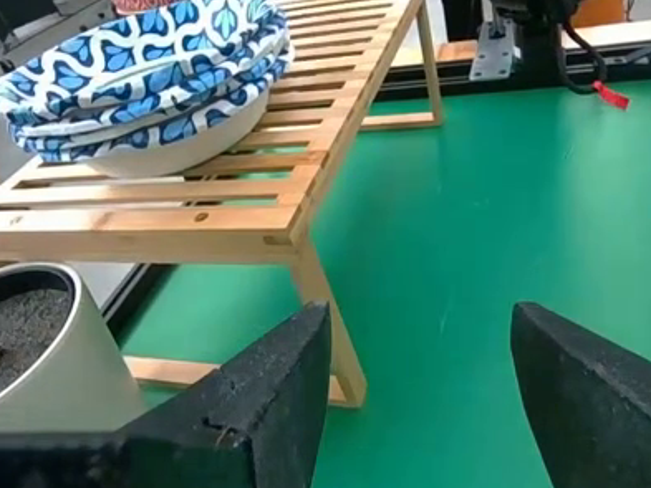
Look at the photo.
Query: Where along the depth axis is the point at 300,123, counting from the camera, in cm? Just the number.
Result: 36.1
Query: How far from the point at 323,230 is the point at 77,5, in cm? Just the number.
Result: 577.3
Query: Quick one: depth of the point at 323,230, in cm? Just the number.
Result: 54.3
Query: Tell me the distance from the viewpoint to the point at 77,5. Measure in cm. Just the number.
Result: 528.9
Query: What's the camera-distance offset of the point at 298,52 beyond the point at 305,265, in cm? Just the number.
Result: 16.3
